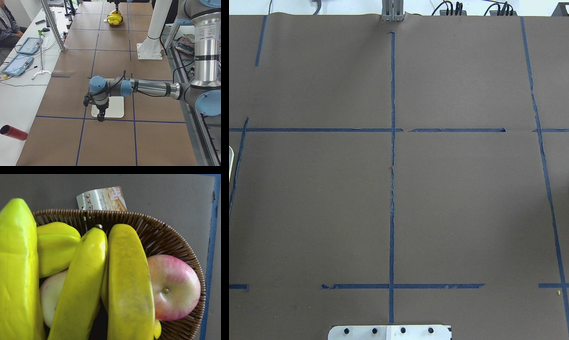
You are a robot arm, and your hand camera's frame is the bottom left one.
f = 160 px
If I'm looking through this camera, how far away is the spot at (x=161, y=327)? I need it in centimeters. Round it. 25 centimeters.
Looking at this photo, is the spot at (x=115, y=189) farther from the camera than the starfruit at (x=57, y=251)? Yep.
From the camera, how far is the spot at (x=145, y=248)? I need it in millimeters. 248 millimeters.
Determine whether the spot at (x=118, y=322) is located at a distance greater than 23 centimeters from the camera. Nope.
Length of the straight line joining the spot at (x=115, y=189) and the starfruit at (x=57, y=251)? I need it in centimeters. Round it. 14 centimeters.
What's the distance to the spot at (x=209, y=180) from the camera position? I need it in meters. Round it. 0.26 meters.
